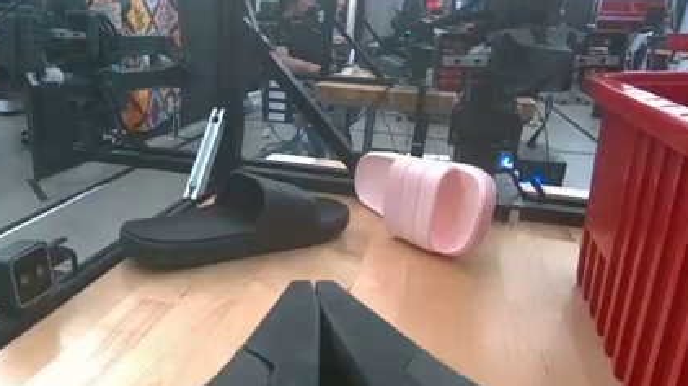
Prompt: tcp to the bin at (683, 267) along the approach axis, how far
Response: approximately 16.3 centimeters

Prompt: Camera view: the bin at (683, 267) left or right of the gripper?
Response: right

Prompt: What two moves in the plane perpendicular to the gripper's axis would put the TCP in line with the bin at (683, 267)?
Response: right by 21.7 centimeters, then down by 6.8 centimeters

